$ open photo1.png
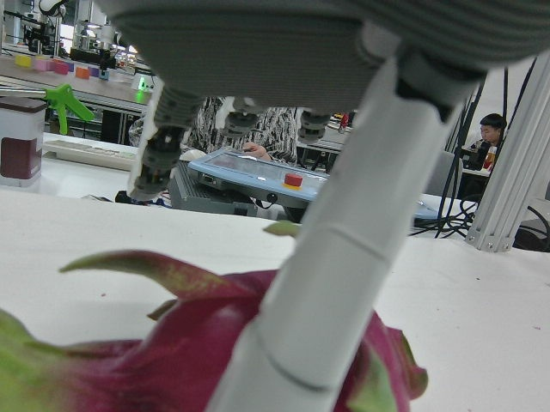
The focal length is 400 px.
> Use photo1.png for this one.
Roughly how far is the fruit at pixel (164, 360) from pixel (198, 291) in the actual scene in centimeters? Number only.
2.5
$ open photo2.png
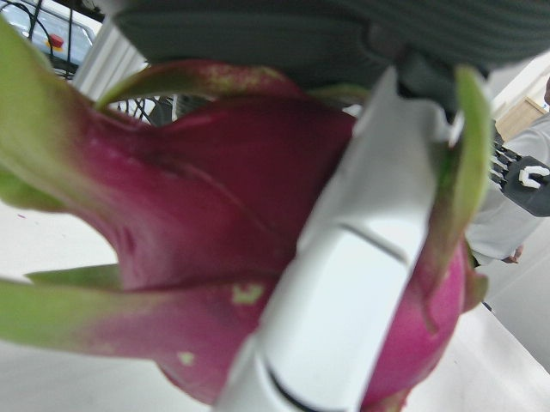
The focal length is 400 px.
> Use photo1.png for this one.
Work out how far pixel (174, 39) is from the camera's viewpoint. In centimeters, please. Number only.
8.4
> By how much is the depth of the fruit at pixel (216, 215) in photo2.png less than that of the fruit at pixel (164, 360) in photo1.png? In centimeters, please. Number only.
4.7
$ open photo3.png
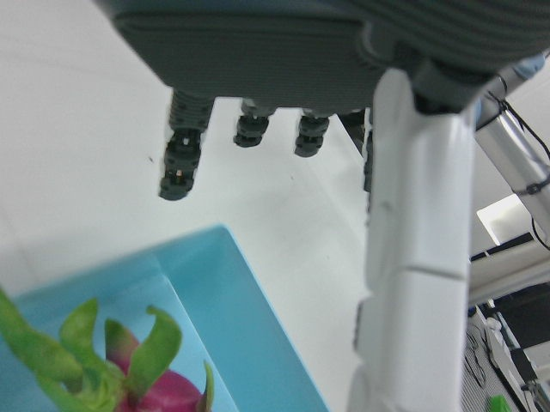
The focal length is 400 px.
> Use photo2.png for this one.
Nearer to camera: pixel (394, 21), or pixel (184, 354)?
pixel (394, 21)
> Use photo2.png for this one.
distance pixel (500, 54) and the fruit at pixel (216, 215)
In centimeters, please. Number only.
6.1
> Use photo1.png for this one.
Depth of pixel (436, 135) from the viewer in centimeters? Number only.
6.8
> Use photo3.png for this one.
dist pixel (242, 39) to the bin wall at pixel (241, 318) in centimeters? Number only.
33.9
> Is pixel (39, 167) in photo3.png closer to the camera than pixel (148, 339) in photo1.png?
no
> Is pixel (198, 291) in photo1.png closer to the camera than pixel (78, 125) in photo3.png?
yes
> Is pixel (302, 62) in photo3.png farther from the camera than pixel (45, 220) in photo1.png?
no
